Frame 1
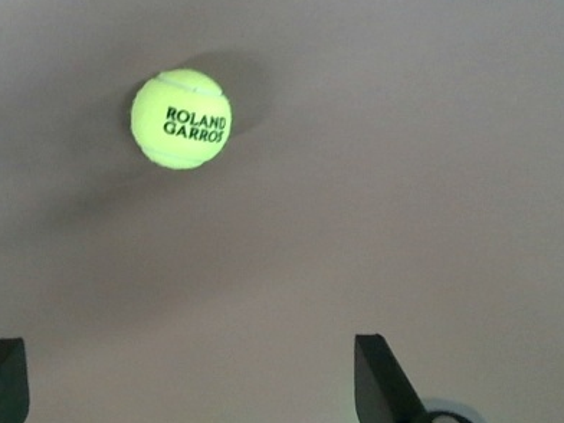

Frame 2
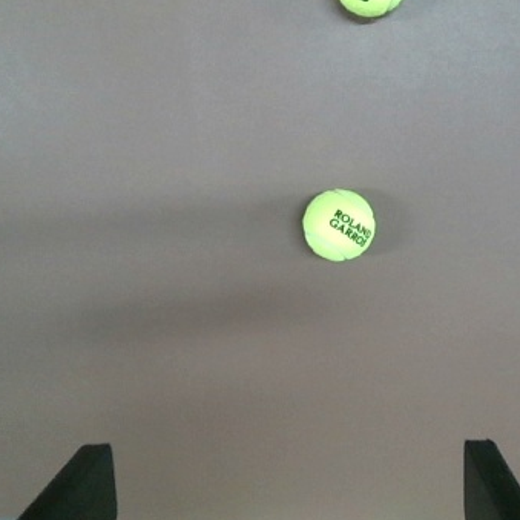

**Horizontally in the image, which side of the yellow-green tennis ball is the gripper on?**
Left.

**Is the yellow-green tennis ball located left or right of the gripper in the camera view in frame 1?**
Left.

